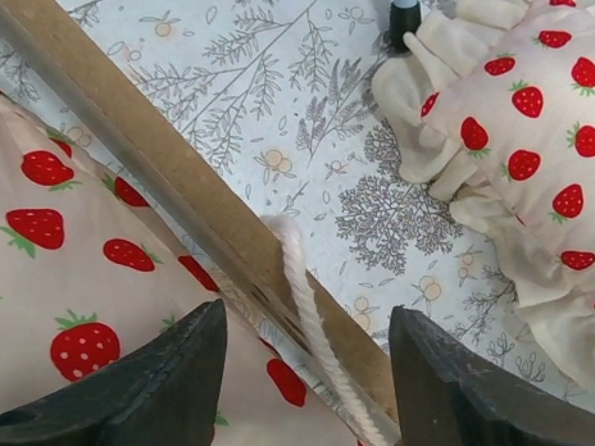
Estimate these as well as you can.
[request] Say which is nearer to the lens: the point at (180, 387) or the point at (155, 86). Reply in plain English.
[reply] The point at (180, 387).
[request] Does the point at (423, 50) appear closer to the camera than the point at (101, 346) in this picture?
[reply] no
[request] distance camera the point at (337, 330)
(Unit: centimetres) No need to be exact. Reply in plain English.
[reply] Roughly 16 centimetres.
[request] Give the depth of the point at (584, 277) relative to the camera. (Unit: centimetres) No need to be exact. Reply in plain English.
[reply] About 30 centimetres.
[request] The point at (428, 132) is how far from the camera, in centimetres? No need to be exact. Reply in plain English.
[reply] Close to 30 centimetres.
